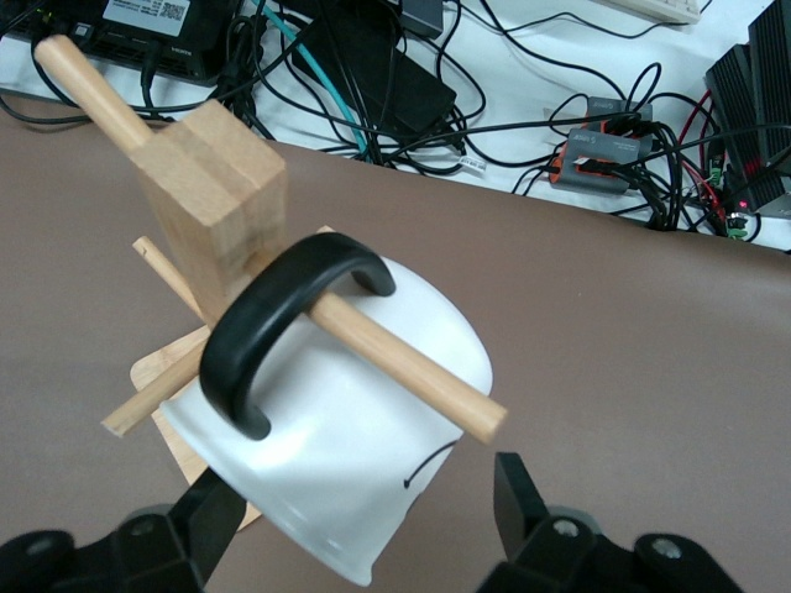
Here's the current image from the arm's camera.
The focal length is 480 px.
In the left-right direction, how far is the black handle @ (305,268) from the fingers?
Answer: Left by 1.3 cm.
